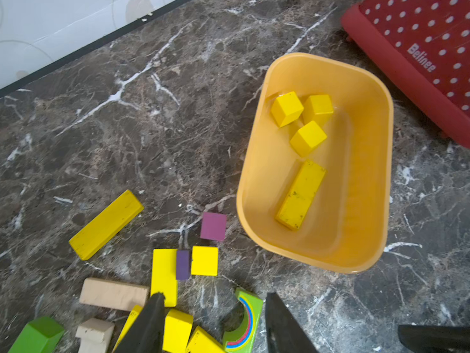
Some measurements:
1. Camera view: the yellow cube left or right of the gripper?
Left.
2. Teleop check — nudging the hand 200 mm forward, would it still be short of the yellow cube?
No.
